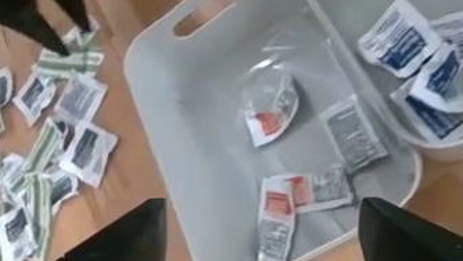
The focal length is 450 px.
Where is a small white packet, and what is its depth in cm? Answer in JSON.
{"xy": [359, 146], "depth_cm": 30.8}
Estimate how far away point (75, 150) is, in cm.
43.5
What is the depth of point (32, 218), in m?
0.435
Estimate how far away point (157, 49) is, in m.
0.337
